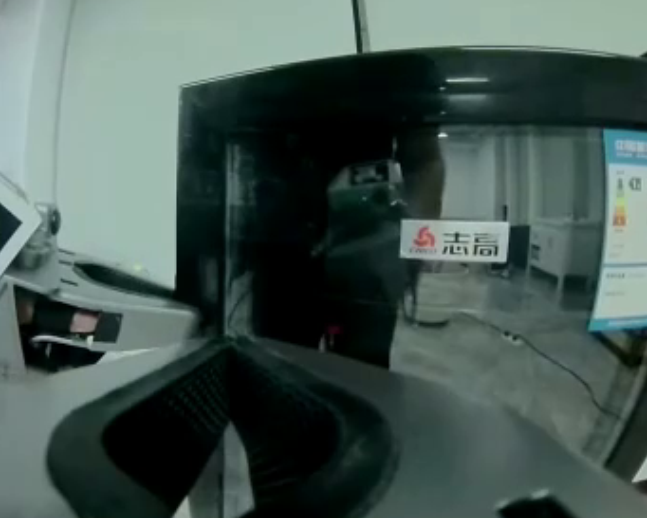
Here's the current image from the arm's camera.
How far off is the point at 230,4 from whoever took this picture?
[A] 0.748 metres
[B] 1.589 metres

[A]

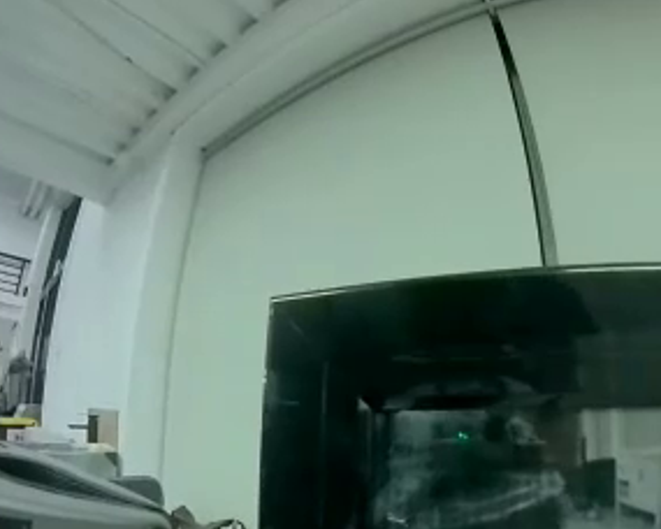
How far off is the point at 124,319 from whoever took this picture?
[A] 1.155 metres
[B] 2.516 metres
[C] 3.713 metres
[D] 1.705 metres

[D]

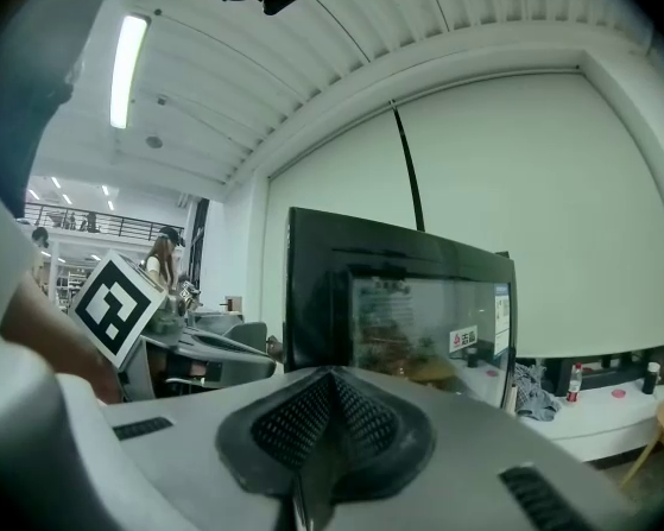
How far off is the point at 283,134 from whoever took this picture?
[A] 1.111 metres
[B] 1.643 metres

[B]

